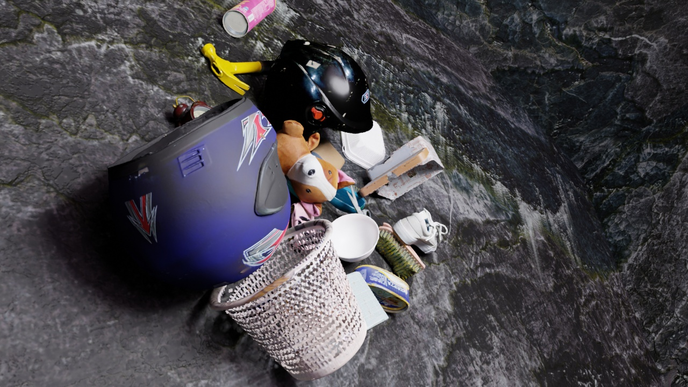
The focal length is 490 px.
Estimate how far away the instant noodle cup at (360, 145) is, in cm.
138.6
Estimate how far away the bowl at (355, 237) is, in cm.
107.8
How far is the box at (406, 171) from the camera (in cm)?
124.3
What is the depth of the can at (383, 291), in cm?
106.4
